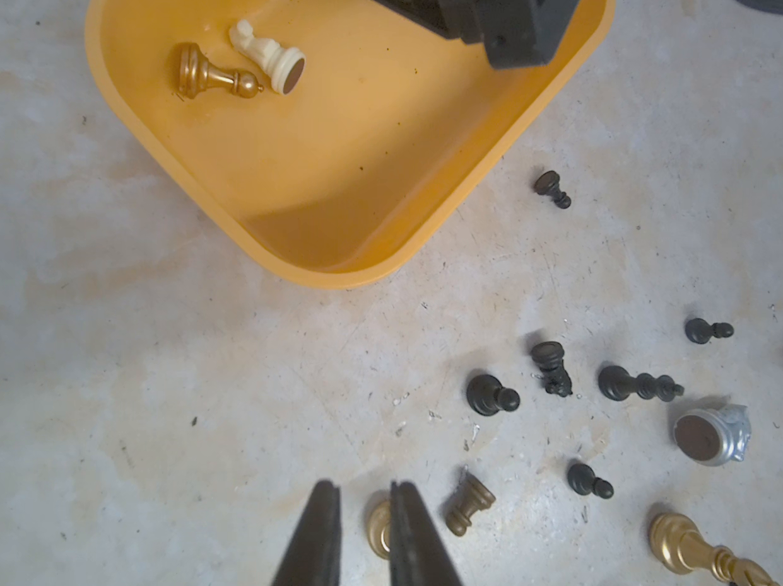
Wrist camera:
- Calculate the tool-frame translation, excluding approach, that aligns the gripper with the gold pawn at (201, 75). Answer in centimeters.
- The in-plane displacement from the gripper axis to the gold pawn at (201, 75) amounts to 7.5cm to the left and 6.4cm up.
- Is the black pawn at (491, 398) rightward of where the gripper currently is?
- Yes
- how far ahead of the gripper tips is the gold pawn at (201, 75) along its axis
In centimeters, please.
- The gold pawn at (201, 75) lies ahead of the gripper tips, along the gripper axis, by 16.9cm.
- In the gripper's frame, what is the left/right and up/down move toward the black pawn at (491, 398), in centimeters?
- The alignment correction needed for the black pawn at (491, 398) in the gripper's frame is 7.6cm to the right and 7.9cm down.
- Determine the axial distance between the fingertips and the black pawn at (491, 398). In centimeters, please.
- Projected onto the approach axis, the distance from the fingertips to the black pawn at (491, 398) comes to 10.4cm.
